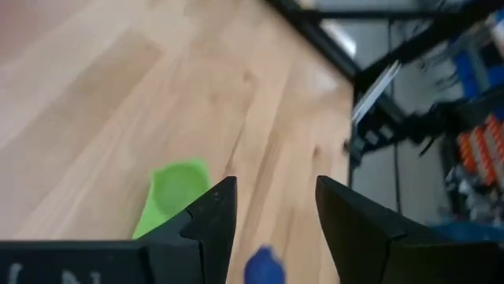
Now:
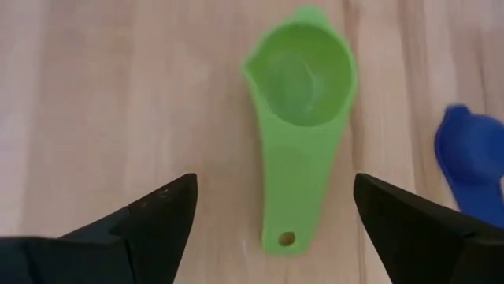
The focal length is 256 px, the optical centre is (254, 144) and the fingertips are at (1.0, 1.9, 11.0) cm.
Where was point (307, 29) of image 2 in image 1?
[194, 170]
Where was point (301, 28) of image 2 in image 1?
[191, 168]
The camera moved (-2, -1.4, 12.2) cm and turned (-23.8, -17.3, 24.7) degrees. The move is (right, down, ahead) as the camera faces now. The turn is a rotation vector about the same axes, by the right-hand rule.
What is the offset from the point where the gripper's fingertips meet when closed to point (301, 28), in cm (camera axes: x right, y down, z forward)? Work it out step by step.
Match in image 1: (191, 168)
Lens distortion: small
Corrected for the turn = (191, 168) rotated by (23.8, 17.3, -24.7) degrees = (260, 70)
Parallax in y = 70 − 28 = 42 px
Pixels from centre = 70 − 144 = -74 px
Depth = (focal length × move down − pixels from centre × move ahead) ÷ parallax = (256 × (-1.4) − (-74) × 12.2) ÷ 42 = (-358.4 − (-902.8)) ÷ 42 = 544.4 ÷ 42 = 13.0 cm
Right of the camera = (x − centre x) × depth ÷ focal length = (301 − 254) × 13.0 ÷ 256 = 2.4 cm
Down from the camera = (y − centre y) × depth ÷ focal length = (28 − 144) × 13.0 ÷ 256 = -5.9 cm
From the fingertips = (right, down, depth) − fingertips = (2.4, -5.9, 13.0) − (1.0, 1.9, 11.0) = (1.4, -7.8, 2.0) cm
Between the fingers? no
